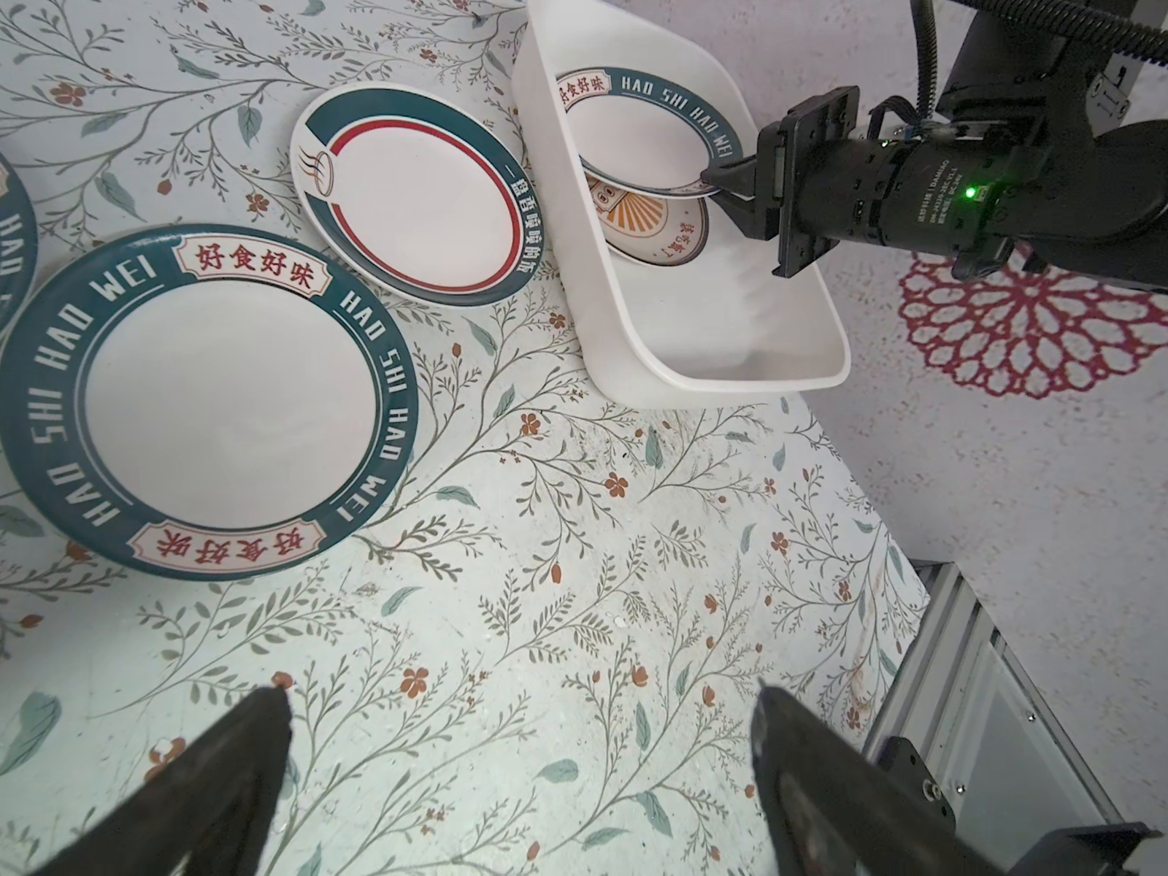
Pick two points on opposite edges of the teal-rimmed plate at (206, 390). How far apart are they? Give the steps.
Real size ≈ 18.2 cm
Opposite edges: (206, 225), (206, 579)
Size in pixels = 579 - 225 = 354 px
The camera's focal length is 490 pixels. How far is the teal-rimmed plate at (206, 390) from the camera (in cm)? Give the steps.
Depth = focal length * real size / size in pixels = 490 * 18.2 / 354 = 25.2 cm
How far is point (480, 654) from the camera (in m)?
0.274
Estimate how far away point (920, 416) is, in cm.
48.4
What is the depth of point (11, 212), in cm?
23.8
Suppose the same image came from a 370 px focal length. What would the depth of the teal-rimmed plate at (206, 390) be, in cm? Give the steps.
Depth = focal length * real size / size in pixels = 370 * 18.2 / 354 = 19.0 cm
